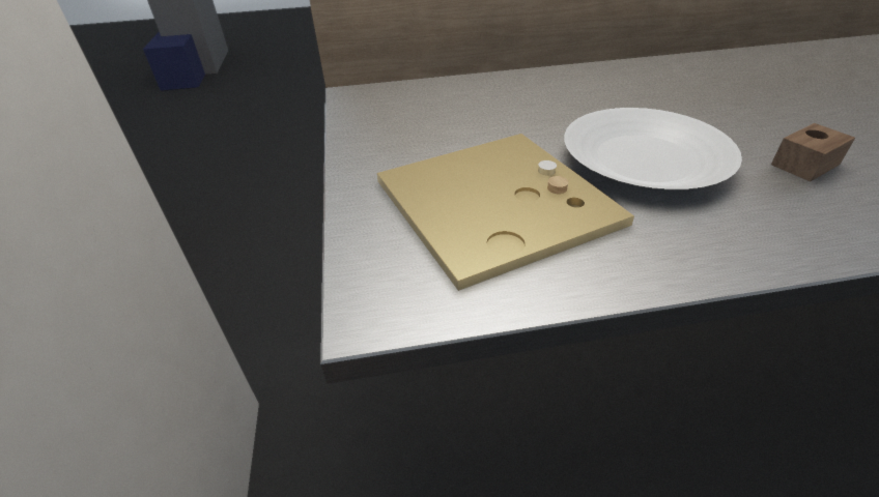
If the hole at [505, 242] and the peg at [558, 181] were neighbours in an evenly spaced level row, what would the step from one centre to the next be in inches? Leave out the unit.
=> 4
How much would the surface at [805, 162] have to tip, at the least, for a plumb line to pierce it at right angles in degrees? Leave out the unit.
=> 90
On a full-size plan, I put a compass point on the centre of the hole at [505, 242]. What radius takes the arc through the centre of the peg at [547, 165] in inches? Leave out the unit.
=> 5
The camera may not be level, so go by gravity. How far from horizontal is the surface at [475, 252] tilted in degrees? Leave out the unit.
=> 0
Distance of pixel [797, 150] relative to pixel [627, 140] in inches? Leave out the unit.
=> 7
